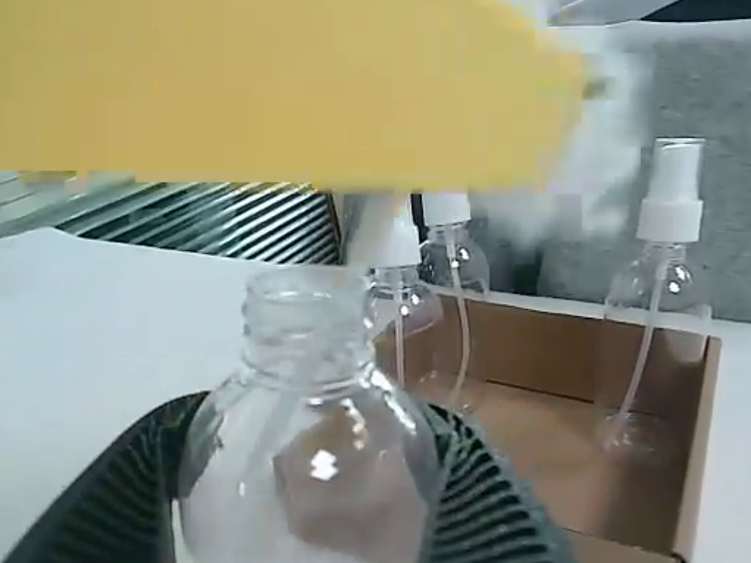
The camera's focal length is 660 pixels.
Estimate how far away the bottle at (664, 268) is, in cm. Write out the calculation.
Physical span ≈ 15.7 cm
Edges: (631, 453), (688, 139)
Span in the image = √((688 − 631)² + (453 − 139)²) = 319 px
Depth = focal length × physical span / span in the image = 660 × 15.7 / 319 = 32.5 cm
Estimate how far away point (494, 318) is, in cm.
38.7
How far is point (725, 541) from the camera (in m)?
0.285
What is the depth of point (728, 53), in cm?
40.8
